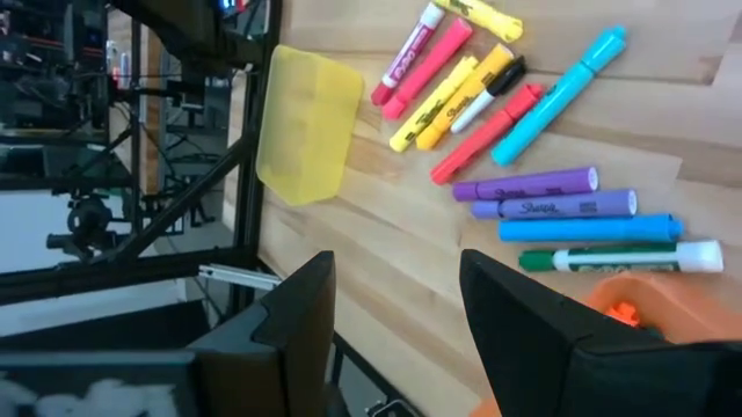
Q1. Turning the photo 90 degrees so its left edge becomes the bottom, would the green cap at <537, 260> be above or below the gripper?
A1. above

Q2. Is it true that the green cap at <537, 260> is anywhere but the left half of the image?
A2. yes

